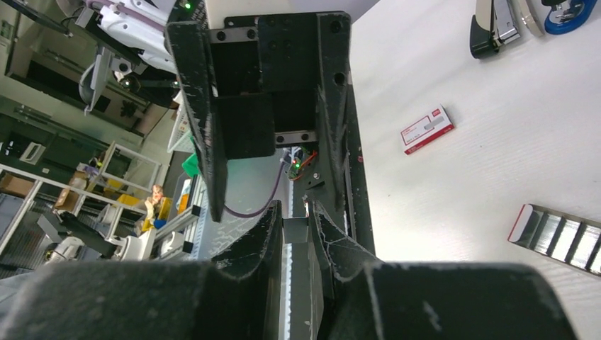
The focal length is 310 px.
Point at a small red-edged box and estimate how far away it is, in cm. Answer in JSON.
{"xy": [432, 125], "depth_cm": 39.4}
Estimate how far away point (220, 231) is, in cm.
72.2
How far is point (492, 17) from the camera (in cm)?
37.7
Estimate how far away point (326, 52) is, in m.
0.19
